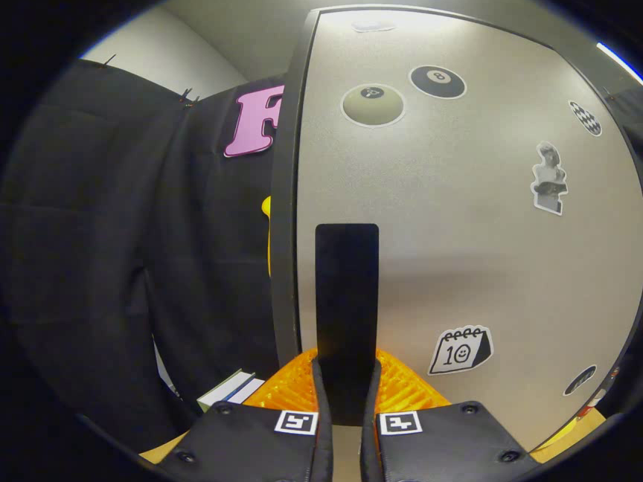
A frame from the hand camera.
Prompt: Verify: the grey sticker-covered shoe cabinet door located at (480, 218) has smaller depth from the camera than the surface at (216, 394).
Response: Yes.

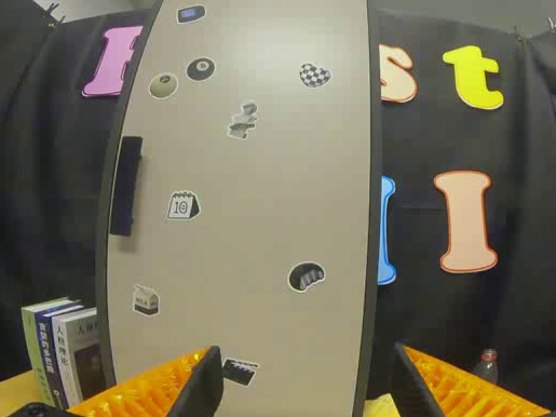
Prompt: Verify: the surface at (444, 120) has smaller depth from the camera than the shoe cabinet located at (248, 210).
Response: No.

